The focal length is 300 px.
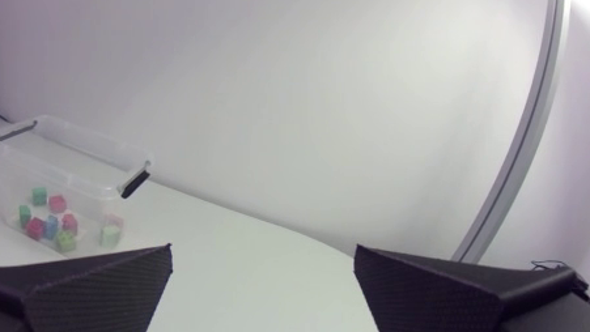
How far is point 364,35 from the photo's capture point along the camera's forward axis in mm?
691

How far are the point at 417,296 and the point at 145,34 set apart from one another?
0.810 meters

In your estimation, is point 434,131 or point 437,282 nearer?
point 437,282

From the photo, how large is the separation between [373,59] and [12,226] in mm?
889

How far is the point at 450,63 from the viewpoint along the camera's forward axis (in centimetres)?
72.1

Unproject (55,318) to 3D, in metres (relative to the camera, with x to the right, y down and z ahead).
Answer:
(-0.044, 0.029, 0.037)

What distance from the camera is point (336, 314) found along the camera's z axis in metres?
0.549

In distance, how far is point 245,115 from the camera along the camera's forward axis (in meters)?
0.738

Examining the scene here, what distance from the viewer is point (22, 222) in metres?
0.349

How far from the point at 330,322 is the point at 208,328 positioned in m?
0.242

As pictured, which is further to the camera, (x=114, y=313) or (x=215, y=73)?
(x=215, y=73)

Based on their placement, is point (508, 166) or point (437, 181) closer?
point (508, 166)

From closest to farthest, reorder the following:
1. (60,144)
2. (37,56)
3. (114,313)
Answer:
1. (114,313)
2. (60,144)
3. (37,56)

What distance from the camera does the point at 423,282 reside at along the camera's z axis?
6.5 cm

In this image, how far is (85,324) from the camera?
0.150ft

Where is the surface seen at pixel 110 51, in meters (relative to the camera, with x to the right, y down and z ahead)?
(-0.491, -0.320, 0.653)

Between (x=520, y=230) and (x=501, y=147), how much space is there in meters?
0.354

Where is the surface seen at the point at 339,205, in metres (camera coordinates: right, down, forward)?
(0.127, 0.112, 0.832)

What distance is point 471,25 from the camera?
687 mm

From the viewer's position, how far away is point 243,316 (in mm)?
453

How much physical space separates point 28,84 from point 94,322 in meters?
1.048

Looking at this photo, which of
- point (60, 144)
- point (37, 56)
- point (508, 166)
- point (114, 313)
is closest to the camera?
point (114, 313)

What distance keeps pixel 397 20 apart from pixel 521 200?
74.4cm
